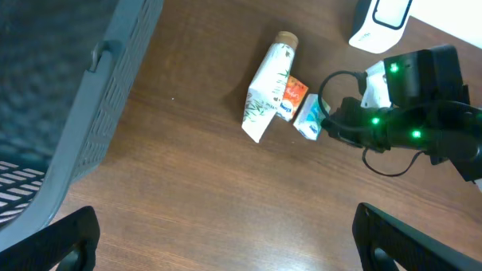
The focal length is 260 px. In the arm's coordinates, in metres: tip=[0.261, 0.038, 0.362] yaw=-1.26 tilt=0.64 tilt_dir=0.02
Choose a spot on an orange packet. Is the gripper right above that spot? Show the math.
Orange packet: at (295, 92)
Where the gripper would land: (183, 178)
Offset right in the picture ~ 0.204 m
Offset up in the picture ~ 0.160 m
Picture right, in the arm's axes = (cos(yaw), sin(yaw)) = (cos(-1.26), sin(-1.26)) = (0.306, -0.952)
Picture up, in the arm's axes = (-sin(yaw), cos(yaw)) = (0.952, 0.306)
Move = offset right * picture right + offset up * picture up = 0.204 * (0.306, -0.952) + 0.160 * (0.952, 0.306) = (0.215, -0.145) m
Target = tip + move = (0.261, 0.038) + (0.215, -0.145) = (0.476, -0.107) m
Distance to move = sqrt(0.215**2 + (-0.145)**2) = 0.259 m
Lined up (within 0.02 m)? 0.259 >= 0.02, so no
